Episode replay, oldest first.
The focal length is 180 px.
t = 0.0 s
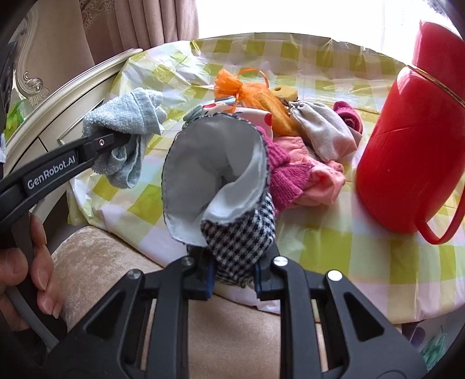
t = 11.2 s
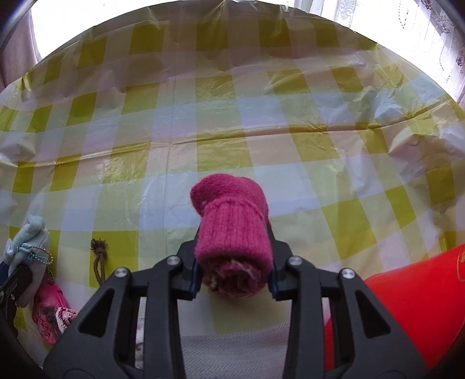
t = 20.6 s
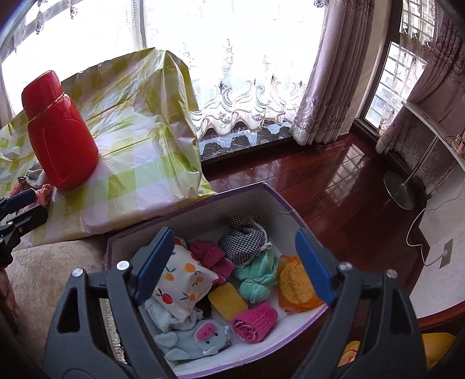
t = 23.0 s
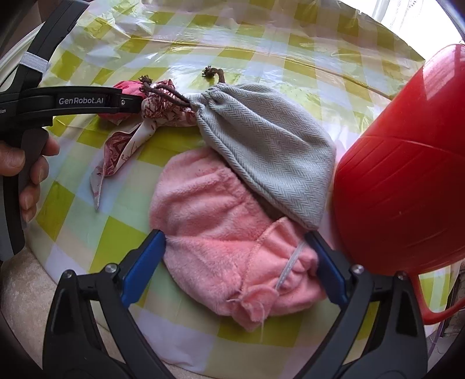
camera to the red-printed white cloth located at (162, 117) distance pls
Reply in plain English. The camera is separated from the red-printed white cloth located at (162, 117) by 0.146 m.
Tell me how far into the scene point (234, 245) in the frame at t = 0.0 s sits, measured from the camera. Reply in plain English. By my estimate, point (234, 245) in the frame at t = 0.0 s is 0.078 m from the camera.
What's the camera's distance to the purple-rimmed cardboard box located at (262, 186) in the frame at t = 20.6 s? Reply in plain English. In camera coordinates, the purple-rimmed cardboard box located at (262, 186) in the frame at t = 20.6 s has a depth of 0.325 m.
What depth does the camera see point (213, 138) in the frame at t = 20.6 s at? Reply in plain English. The camera is separated from point (213, 138) in the frame at t = 20.6 s by 1.201 m.
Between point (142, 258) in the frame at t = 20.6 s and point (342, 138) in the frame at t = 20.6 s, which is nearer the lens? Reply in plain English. Weighing point (342, 138) in the frame at t = 20.6 s against point (142, 258) in the frame at t = 20.6 s for camera distance, the nearer is point (142, 258) in the frame at t = 20.6 s.
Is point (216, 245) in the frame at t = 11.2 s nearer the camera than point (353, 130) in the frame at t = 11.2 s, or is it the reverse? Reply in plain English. Between point (216, 245) in the frame at t = 11.2 s and point (353, 130) in the frame at t = 11.2 s, the one more in the foreground is point (216, 245) in the frame at t = 11.2 s.
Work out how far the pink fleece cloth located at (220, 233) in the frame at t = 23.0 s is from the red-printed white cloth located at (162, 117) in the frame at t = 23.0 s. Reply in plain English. The actual distance between the pink fleece cloth located at (220, 233) in the frame at t = 23.0 s and the red-printed white cloth located at (162, 117) in the frame at t = 23.0 s is close to 0.116 m.
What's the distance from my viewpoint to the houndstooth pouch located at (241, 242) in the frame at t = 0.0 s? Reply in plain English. The z-distance from the camera to the houndstooth pouch located at (241, 242) in the frame at t = 0.0 s is 0.077 m.
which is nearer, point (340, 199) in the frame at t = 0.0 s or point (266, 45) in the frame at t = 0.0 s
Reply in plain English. In the comparison between point (340, 199) in the frame at t = 0.0 s and point (266, 45) in the frame at t = 0.0 s, the closer to the camera is point (340, 199) in the frame at t = 0.0 s.
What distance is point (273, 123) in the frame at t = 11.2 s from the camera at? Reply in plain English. By my estimate, point (273, 123) in the frame at t = 11.2 s is 0.212 m from the camera.
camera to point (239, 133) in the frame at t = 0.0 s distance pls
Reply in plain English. By my estimate, point (239, 133) in the frame at t = 0.0 s is 0.083 m from the camera.
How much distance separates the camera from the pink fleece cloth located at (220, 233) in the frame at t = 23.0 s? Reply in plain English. The pink fleece cloth located at (220, 233) in the frame at t = 23.0 s appears at a camera distance of 0.097 m.
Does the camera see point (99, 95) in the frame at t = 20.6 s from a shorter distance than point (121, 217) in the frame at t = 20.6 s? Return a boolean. False
